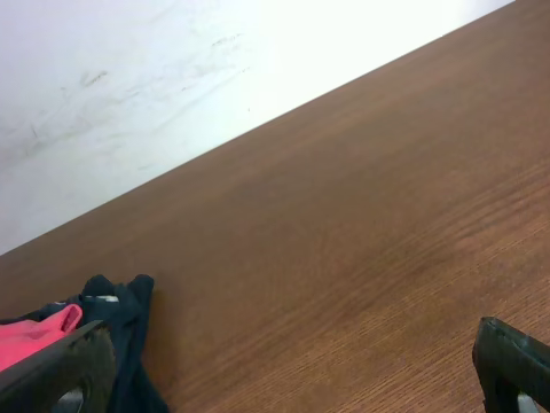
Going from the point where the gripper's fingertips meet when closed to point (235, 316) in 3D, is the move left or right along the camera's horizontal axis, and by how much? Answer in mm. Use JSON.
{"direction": "left", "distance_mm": 38}

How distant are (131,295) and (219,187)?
205 millimetres

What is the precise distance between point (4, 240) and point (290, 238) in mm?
481

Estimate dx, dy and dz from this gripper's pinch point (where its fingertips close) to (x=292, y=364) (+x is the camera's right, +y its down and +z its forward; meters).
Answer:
(0.008, 0.080, 0.174)

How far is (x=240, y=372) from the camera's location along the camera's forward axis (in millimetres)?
280

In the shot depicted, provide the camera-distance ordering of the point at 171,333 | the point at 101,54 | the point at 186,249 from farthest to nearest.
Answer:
the point at 101,54
the point at 186,249
the point at 171,333

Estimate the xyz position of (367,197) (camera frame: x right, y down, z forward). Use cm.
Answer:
(9.6, -0.9, 38.4)

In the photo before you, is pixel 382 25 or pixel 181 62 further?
pixel 382 25

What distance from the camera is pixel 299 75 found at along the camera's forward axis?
617 mm

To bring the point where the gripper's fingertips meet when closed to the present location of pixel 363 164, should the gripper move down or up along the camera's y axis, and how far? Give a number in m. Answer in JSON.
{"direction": "up", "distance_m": 0.083}

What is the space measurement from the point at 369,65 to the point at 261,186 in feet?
1.10

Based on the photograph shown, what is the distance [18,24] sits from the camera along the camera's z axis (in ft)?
1.56

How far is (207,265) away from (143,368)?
0.11 metres

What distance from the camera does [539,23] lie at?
1.857 ft

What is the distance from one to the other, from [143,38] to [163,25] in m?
0.03

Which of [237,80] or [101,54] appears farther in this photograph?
[237,80]

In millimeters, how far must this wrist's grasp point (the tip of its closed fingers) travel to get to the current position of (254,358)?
207

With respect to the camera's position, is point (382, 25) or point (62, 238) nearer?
point (62, 238)

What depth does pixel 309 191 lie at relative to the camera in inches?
16.97

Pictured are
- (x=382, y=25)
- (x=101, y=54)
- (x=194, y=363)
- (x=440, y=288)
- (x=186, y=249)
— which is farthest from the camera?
(x=382, y=25)

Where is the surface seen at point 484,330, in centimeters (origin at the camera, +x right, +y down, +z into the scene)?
(5.1, 3.1, 8.8)

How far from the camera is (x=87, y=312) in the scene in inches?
11.66

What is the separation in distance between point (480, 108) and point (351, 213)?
0.736ft

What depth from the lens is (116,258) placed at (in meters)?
0.47

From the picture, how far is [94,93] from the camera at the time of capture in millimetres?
537

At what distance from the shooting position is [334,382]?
0.25m

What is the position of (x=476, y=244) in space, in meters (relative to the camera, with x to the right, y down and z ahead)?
(0.162, 0.031, 0.290)
